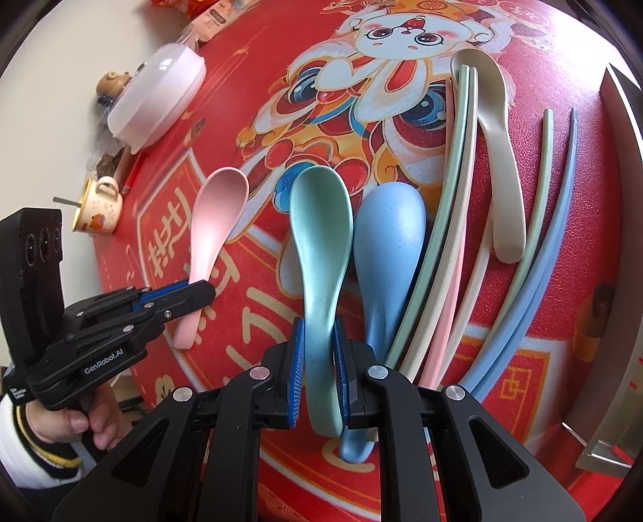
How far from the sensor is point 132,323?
0.106 meters

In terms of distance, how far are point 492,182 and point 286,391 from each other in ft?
0.411

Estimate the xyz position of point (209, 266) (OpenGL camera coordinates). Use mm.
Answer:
(-80, 1, -172)

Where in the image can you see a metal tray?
[624,200]

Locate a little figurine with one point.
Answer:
[111, 81]

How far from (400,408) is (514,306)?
73 millimetres

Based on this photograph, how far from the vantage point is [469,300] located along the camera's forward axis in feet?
0.324

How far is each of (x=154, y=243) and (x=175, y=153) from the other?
0.417 feet

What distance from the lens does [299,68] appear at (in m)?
0.192

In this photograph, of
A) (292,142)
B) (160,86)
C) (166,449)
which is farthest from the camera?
(160,86)

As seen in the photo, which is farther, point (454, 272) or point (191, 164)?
point (191, 164)

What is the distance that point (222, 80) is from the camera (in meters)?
0.265

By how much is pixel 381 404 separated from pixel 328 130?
168 millimetres

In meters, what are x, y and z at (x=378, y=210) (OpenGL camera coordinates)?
(0.029, 0.027, -0.114)

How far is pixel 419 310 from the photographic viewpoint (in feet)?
0.330

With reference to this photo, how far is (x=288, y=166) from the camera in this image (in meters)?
0.167

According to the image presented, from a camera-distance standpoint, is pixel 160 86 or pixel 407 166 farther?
pixel 160 86

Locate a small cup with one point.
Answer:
(97, 206)

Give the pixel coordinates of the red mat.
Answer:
(554, 305)

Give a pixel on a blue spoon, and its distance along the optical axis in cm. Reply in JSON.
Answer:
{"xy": [386, 241], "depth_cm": 10.8}

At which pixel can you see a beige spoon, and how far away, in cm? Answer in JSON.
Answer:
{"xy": [499, 160], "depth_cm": 8.7}

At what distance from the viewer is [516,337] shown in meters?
0.083

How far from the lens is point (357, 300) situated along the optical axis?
0.128m
